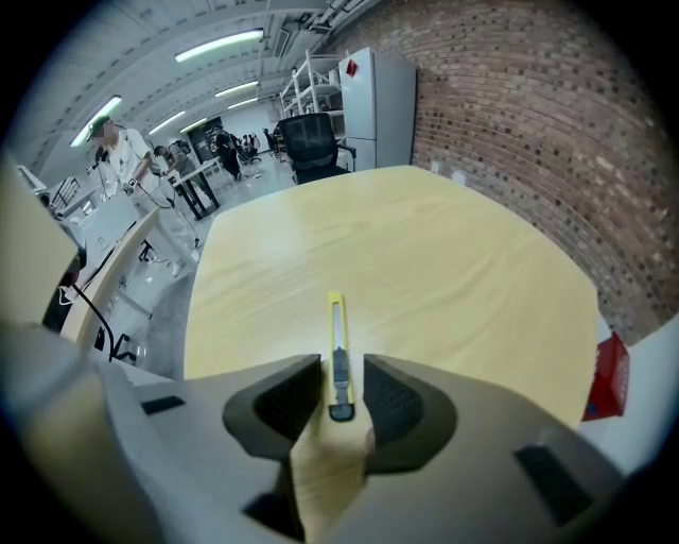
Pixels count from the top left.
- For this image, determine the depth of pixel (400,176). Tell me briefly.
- Looks like 0.358 m.
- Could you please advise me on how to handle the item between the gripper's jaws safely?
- Keep the blade retracted when idle.
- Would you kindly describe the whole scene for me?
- A gripper reaches over a light wooden table towards a yellow box cutter. Behind the table are a black office chair, a pale refrigerator and metal shelving beside a brick wall. On the left, several people are in a large room with long ceiling lights.
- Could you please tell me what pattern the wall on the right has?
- It has a brick pattern in mixed reddish and brown tones.
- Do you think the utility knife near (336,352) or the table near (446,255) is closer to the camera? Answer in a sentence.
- The closer one is the utility knife.
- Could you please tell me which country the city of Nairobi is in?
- Nairobi is in Kenya.
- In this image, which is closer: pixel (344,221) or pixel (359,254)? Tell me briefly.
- pixel (359,254)
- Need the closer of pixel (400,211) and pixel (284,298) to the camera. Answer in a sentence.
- Pixel (284,298) is closer to the camera.
